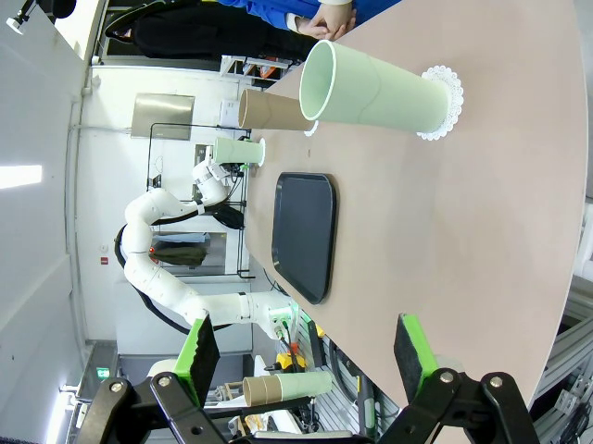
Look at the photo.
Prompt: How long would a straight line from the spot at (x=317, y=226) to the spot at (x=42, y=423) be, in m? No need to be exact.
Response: About 3.42 meters, straight-line.

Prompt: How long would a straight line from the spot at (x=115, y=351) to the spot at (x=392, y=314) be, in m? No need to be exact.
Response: About 4.88 meters, straight-line.

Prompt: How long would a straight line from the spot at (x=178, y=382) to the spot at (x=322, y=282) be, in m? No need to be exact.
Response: About 0.57 meters, straight-line.

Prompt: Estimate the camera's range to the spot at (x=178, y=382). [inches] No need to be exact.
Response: The depth is 4 inches.

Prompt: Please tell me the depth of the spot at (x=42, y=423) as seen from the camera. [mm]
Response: Approximately 2146 millimeters.

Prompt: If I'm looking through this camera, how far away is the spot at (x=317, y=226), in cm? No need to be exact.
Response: Depth: 69 centimeters.

